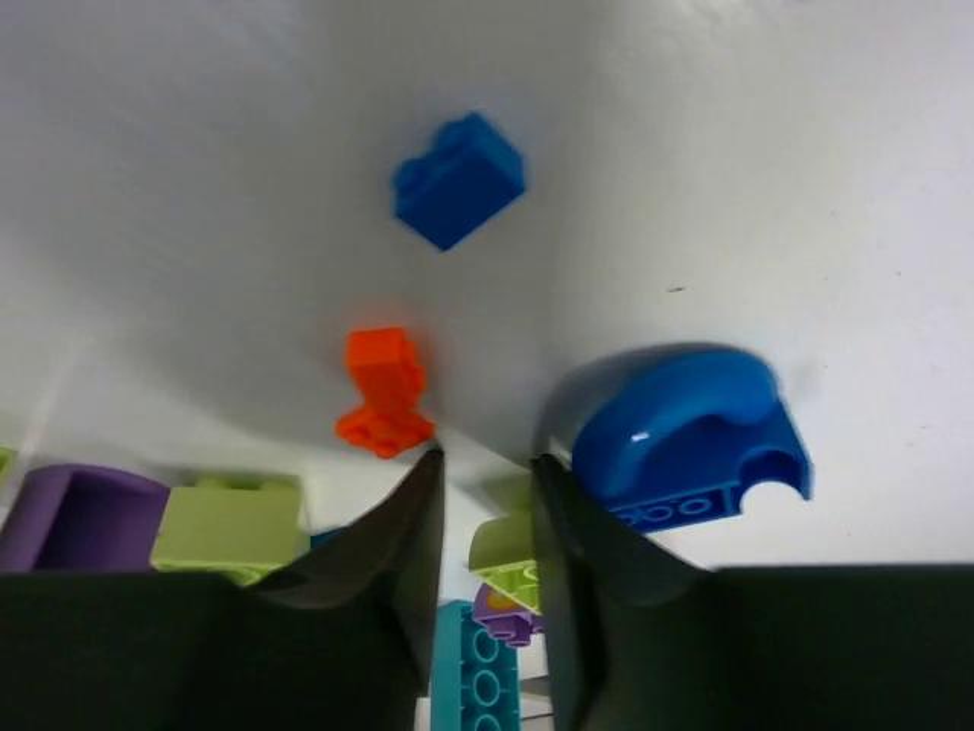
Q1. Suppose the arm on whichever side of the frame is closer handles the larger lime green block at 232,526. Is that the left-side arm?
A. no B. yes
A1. B. yes

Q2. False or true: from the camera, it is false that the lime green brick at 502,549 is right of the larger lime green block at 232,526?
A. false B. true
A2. A. false

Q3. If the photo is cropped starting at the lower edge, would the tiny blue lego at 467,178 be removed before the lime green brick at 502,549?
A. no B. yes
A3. A. no

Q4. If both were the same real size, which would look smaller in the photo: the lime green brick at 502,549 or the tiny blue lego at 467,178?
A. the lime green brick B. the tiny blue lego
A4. A. the lime green brick

